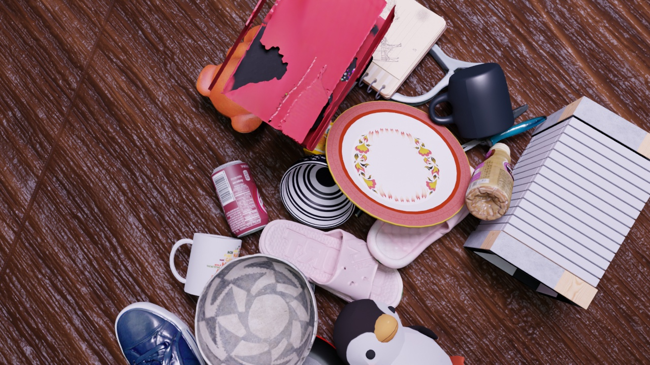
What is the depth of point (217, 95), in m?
0.715
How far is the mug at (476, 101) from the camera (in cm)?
72.5
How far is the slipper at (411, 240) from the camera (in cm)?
72.4
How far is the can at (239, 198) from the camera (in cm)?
75.0
